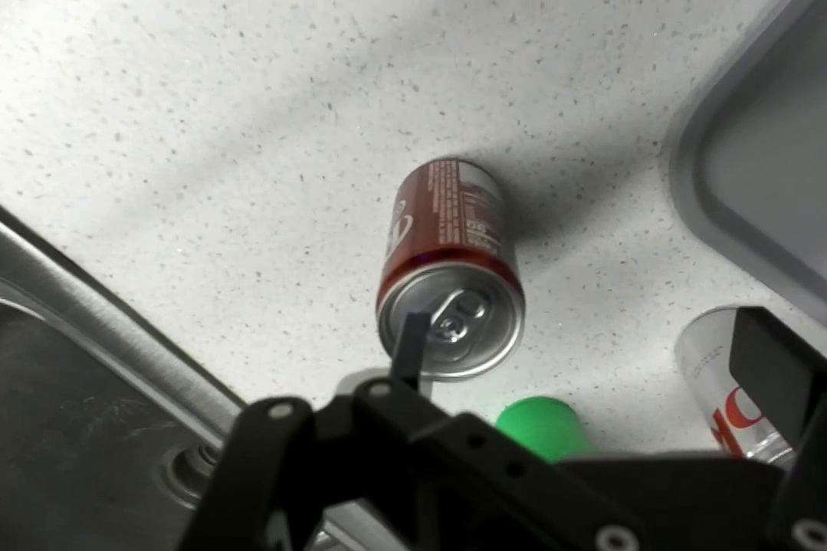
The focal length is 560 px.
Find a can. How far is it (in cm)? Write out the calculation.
Pixel: (450, 277)
Edges: (383, 269), (516, 269)
Size in the image = 516 − 383 = 133 px
True size ≈ 4.9 cm
Depth = focal length × true size ÷ size in the image = 560 × 4.9 ÷ 133 = 20.6 cm
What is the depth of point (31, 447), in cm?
54.4
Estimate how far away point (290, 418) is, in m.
0.104
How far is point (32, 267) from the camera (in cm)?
29.9
